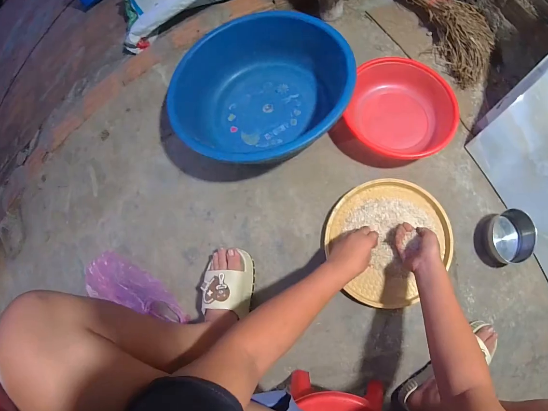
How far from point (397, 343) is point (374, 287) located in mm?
133

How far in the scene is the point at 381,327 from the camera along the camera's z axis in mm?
546

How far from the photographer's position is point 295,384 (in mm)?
515

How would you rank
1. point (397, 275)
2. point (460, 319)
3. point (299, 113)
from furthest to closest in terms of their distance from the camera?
1. point (299, 113)
2. point (397, 275)
3. point (460, 319)

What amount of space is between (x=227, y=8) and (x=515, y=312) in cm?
111.9

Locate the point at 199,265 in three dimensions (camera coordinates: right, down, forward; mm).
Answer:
(-173, 133, 658)

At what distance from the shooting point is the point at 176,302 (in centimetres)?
62.2

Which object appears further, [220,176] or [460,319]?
[220,176]

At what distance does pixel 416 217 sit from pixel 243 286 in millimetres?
380

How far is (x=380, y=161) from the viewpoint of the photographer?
24.88 inches

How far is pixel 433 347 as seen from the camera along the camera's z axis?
352mm

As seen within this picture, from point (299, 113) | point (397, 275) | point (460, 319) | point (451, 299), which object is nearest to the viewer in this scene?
point (460, 319)

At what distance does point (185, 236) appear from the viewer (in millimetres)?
681

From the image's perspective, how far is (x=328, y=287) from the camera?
437 mm

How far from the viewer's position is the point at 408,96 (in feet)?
1.985

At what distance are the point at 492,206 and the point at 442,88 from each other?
0.304 m

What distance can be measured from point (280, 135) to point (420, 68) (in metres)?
0.366

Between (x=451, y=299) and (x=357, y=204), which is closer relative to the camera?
(x=451, y=299)

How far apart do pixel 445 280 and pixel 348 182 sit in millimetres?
308

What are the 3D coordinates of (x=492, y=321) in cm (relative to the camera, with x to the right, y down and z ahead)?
(47.2, 26.0, 49.0)

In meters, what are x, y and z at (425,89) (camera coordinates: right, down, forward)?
(0.335, -0.277, 0.584)

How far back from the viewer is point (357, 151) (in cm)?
65.1

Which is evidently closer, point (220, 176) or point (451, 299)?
point (451, 299)
